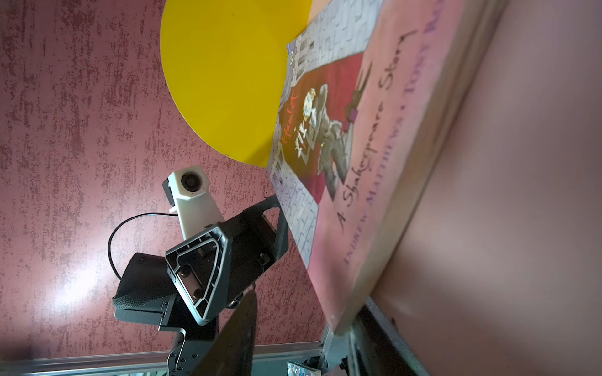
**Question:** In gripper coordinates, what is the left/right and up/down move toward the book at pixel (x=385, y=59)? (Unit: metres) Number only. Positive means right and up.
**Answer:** [0.03, 0.09]

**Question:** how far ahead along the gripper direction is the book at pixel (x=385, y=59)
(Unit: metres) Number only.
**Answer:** 0.02

